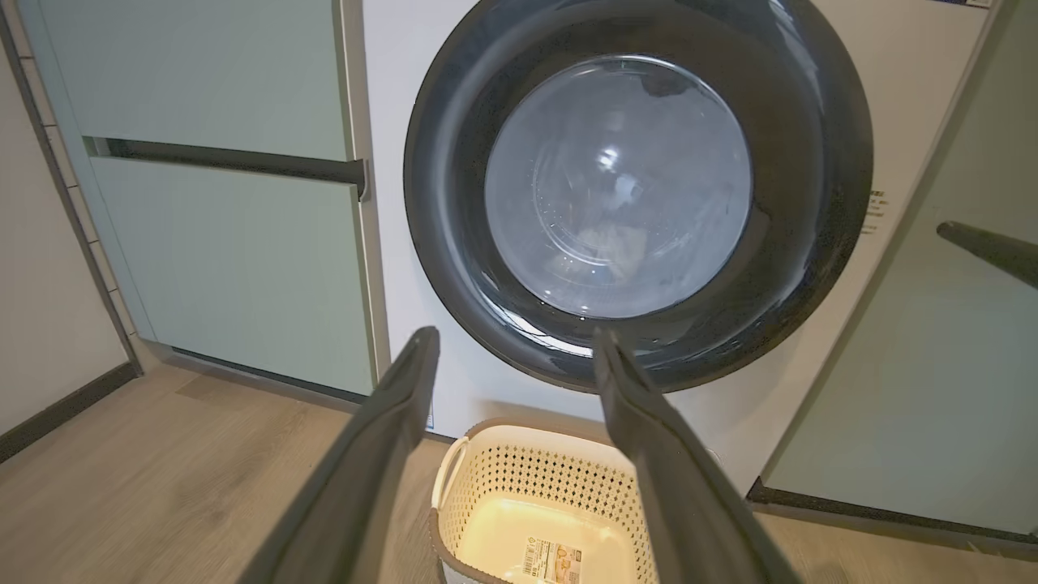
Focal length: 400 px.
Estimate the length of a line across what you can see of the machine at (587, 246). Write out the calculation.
Physical size ≈ 59.6 cm
Edges: (381, 246), (885, 246)
Size in pixels = 885 − 381 = 504 px
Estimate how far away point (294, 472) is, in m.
0.679
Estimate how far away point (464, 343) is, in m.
0.598
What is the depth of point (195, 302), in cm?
74.0
